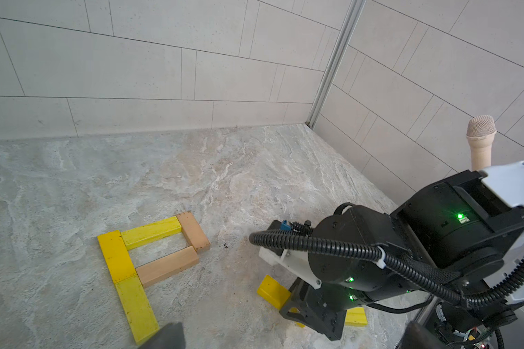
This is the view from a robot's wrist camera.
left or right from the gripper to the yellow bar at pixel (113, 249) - Left.
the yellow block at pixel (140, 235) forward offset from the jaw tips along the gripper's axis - 25.2 cm.
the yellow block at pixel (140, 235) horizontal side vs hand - Left.
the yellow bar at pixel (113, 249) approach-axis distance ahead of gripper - 21.6 cm.
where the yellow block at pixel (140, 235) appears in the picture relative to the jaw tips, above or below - Above.
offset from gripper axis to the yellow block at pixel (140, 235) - 25.2 cm left, 13.4 cm down.
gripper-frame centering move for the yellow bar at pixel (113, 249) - 27.2 cm left, 13.4 cm down.
